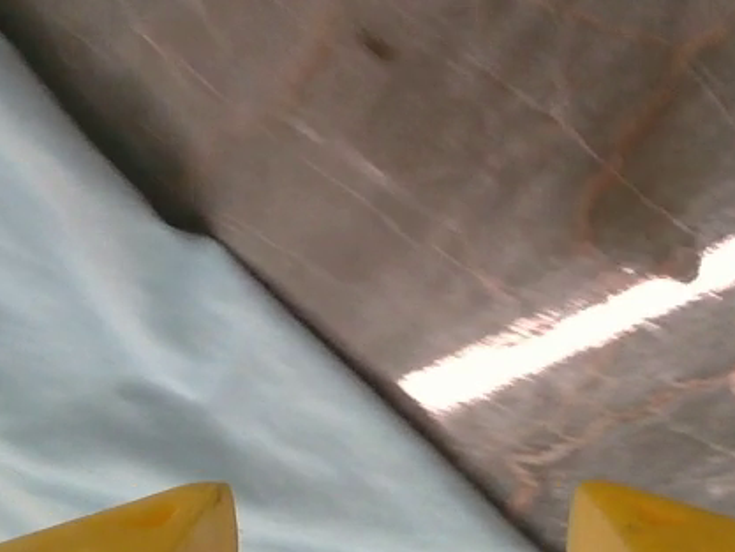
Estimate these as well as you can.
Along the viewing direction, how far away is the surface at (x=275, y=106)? 12.5 centimeters
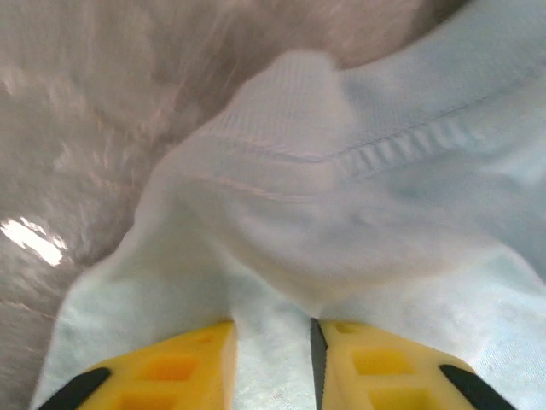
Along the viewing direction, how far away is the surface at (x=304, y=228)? 8.0 centimeters
